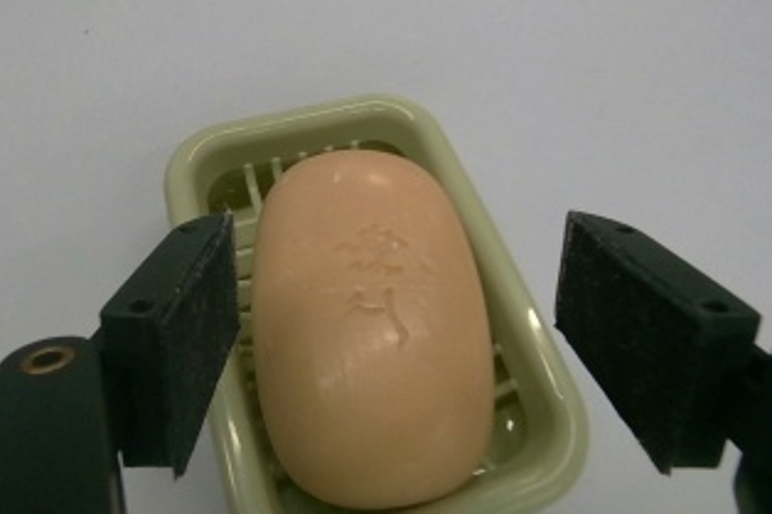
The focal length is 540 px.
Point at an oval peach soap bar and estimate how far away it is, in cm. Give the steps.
Position in the image: (370, 308)
Edges: (253, 339), (485, 318)
Size in pixels = √((485 - 253)² + (339 - 318)²) = 233 px
Real size ≈ 5.2 cm
Distance from the camera = focal length · real size / size in pixels = 540 · 5.2 / 233 = 12.1 cm
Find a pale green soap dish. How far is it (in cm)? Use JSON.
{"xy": [227, 163], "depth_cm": 16.0}
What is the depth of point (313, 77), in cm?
21.4
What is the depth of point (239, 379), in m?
0.13
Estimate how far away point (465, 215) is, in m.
0.15
